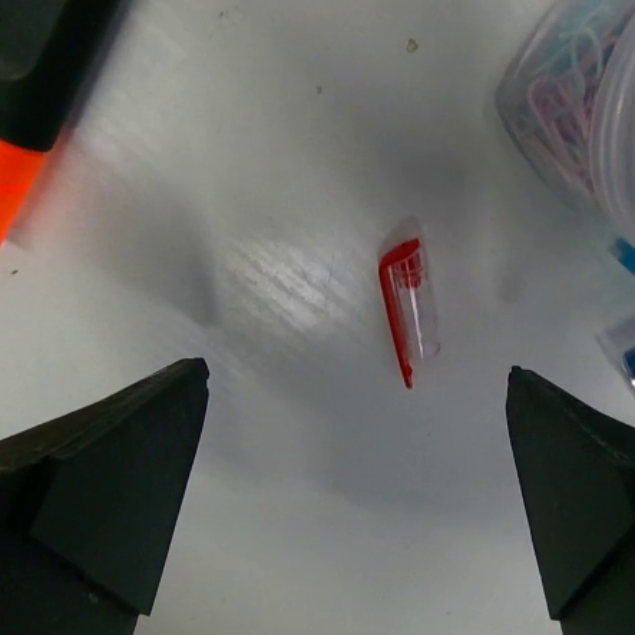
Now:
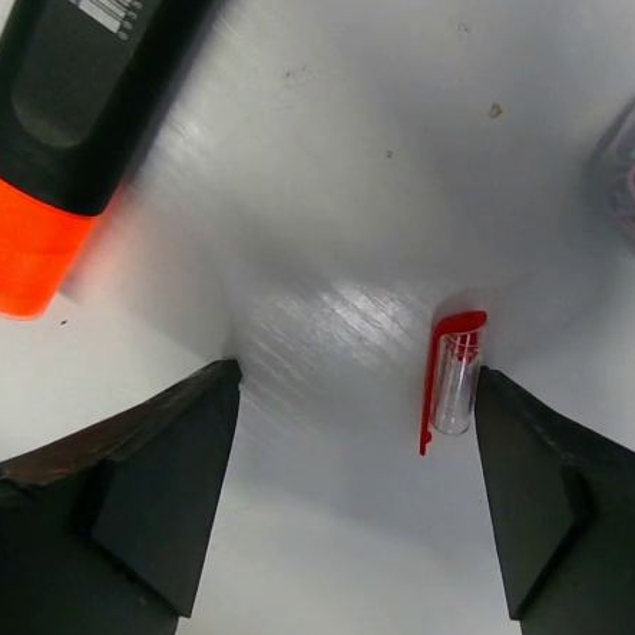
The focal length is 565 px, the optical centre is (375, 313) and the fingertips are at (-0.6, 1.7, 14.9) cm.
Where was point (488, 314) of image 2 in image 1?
[420, 241]
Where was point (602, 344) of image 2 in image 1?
[525, 268]
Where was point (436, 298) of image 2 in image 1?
[374, 230]
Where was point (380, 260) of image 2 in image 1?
[318, 194]
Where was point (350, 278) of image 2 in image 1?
[293, 214]
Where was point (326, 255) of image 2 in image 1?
[268, 192]
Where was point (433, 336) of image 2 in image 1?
[376, 267]
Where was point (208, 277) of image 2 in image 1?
[156, 219]
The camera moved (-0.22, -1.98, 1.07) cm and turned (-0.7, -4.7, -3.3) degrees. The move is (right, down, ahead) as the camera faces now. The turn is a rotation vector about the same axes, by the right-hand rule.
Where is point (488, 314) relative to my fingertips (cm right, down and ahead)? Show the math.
Match in image 1: (420, 241)
Lens distortion: small
Corrected for the turn = (420, 241) rotated by (0.7, 4.7, 3.3) degrees = (471, 237)
Shift in y = 237 - 314 = -77 px
Pixels from centre = 237 - 313 = -76 px
Depth = (focal length × move down - pixels from centre × move ahead) / shift = (565 × (-1.98) - (-76) × 1.07) / (-77) = (-1118.7 - (-81.32)) / (-77) = -1037.38 / (-77) = 13.5 cm
Right of the camera = (x - centre x) × depth / focal length = (488 - 375) × 13.5 / 565 = 2.7 cm
Down from the camera = (y - centre y) × depth / focal length = (314 - 313) × 13.5 / 565 = 0.0 cm
From the fingertips = (right, down, depth) - fingertips = (2.7, 0.0, 13.5) - (-0.6, 1.7, 14.9) = (3.3, -1.7, -1.4) cm
Would the fingertips close on that exact spot? no
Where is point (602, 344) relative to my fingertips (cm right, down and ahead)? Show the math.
Match in image 1: (525, 268)
Lens distortion: small
Corrected for the turn = (525, 268) rotated by (0.7, 4.7, 3.3) degrees = (579, 270)
Shift in y = 270 - 344 = -74 px
Pixels from centre = 270 - 313 = -43 px
Depth = (focal length × move down - pixels from centre × move ahead) / shift = (565 × (-1.98) - (-43) × 1.07) / (-74) = (-1118.7 - (-46.01)) / (-74) = -1072.69 / (-74) = 14.5 cm
Right of the camera = (x - centre x) × depth / focal length = (602 - 375) × 14.5 / 565 = 5.8 cm
Down from the camera = (y - centre y) × depth / focal length = (344 - 313) × 14.5 / 565 = 0.8 cm
From the fingertips = (right, down, depth) - fingertips = (5.8, 0.8, 14.5) - (-0.6, 1.7, 14.9) = (6.4, -0.9, -0.4) cm
Would the fingertips close on that exact spot? no
